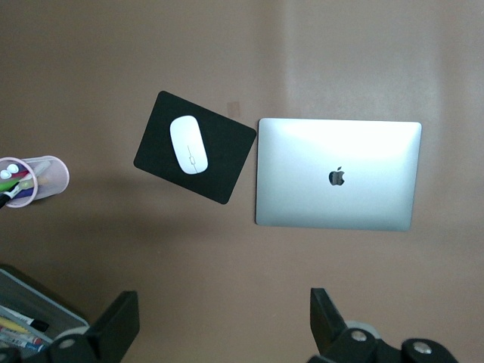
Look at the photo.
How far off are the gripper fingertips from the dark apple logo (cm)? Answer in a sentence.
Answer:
The separation between the fingertips and the dark apple logo measures 44.6 centimetres.
